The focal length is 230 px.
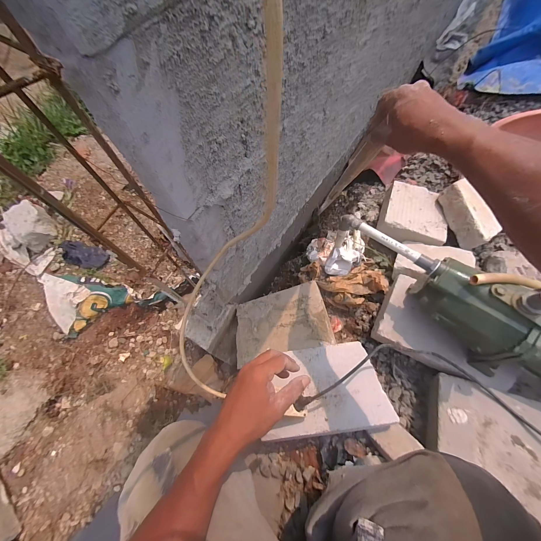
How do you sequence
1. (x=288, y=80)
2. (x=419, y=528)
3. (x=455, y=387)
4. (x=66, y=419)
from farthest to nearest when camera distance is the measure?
(x=66, y=419) → (x=455, y=387) → (x=288, y=80) → (x=419, y=528)

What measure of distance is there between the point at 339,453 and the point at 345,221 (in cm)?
56.3

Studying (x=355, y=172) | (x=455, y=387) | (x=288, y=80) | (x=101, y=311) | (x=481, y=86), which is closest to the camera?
(x=288, y=80)

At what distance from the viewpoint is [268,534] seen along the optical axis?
32.6 centimetres

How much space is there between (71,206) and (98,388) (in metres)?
0.66

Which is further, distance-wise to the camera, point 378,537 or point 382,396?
point 382,396

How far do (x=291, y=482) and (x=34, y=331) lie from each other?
0.80 meters

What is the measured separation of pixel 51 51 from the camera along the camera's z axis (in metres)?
0.18

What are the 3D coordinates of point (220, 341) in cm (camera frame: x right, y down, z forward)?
(-16.8, 23.9, 77.7)

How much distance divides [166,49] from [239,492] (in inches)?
21.42

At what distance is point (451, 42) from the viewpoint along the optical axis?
129.4cm

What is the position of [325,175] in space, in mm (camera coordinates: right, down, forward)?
(210, -360, 876)

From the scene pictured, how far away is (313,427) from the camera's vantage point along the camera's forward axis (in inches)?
20.39

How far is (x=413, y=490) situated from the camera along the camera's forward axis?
23.5 cm

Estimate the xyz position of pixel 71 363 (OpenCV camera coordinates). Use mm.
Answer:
(-580, 270, 672)

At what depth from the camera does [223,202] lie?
403 millimetres

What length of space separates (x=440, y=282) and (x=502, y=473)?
365 mm

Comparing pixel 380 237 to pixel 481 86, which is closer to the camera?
pixel 380 237

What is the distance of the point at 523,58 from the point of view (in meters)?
1.07

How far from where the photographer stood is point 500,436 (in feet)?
1.50

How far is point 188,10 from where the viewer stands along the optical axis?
203 mm

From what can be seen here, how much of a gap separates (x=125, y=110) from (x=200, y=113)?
0.296ft

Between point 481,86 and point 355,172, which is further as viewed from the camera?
point 481,86
